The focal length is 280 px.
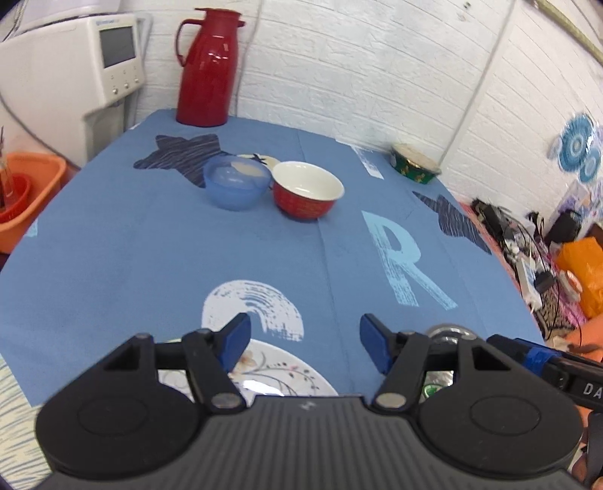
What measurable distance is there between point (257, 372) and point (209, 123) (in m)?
0.59

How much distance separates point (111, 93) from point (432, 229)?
0.75 meters

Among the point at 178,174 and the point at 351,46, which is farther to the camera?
the point at 351,46

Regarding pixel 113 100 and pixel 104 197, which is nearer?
pixel 104 197

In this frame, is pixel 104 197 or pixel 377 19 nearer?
pixel 104 197

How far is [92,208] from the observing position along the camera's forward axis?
29.8 cm

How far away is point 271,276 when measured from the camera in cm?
31.9

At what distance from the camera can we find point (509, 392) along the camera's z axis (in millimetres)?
52

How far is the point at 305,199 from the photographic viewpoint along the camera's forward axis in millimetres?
366

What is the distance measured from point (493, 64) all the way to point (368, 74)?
0.44 meters

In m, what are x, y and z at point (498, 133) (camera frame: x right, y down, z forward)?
(0.657, -0.415, 0.765)

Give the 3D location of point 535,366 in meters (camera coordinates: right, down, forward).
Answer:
(0.144, 0.074, 0.126)

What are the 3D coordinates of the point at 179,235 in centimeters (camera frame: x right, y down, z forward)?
(-16.2, -2.0, 31.9)

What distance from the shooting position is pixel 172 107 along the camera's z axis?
64.3 centimetres

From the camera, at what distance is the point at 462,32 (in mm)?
539

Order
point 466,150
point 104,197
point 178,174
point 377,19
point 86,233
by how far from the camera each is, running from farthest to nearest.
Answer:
point 466,150 → point 377,19 → point 178,174 → point 104,197 → point 86,233

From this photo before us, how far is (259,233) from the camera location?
366 mm

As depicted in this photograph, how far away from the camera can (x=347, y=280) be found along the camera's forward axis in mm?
352

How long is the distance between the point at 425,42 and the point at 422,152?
360mm

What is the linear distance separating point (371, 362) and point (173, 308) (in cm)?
20.8

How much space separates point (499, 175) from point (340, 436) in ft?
3.80

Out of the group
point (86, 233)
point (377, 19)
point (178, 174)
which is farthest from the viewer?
point (377, 19)

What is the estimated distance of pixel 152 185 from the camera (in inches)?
14.62
